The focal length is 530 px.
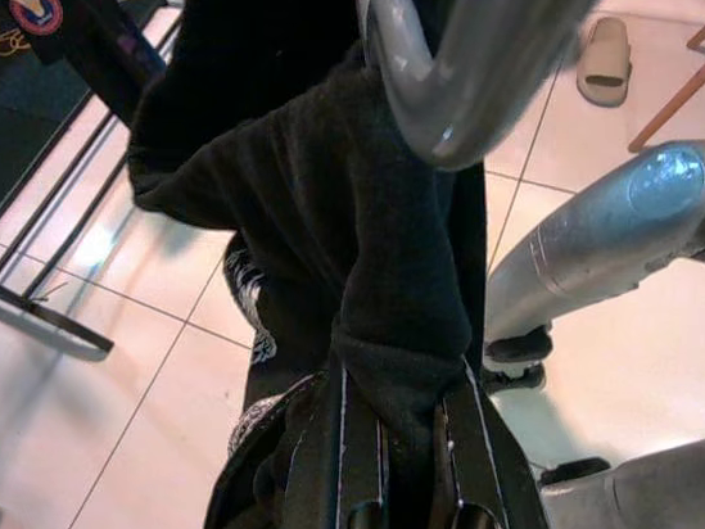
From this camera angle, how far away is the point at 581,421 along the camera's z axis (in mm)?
855

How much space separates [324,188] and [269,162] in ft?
0.073

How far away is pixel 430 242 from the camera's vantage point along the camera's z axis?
0.075 metres

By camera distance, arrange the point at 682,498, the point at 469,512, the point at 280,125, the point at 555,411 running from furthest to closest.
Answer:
the point at 555,411 → the point at 682,498 → the point at 280,125 → the point at 469,512

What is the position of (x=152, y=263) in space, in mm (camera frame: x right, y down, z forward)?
(-412, -1, 1070)

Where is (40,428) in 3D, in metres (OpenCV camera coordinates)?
(-0.569, 0.299, 0.944)

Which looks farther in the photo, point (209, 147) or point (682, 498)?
point (682, 498)

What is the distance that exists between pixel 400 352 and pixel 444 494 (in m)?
0.020

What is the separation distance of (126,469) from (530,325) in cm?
72.3

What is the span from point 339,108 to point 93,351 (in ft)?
3.499

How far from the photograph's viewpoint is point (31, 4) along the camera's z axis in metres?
0.758

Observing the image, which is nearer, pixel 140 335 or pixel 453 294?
pixel 453 294

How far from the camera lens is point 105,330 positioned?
102.0 cm

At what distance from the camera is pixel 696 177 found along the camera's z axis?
0.368 m

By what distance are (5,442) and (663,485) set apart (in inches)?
40.88

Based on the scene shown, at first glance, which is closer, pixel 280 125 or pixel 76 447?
pixel 280 125

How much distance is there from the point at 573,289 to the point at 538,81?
42.9cm

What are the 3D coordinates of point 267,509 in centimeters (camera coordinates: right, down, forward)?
(-1.6, 4.7, 10.0)

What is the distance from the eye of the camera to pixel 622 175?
418 mm

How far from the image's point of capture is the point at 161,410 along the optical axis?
93.1cm

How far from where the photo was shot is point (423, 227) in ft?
0.241

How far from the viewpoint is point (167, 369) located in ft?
3.162

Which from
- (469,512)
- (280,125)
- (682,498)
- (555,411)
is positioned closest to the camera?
(469,512)
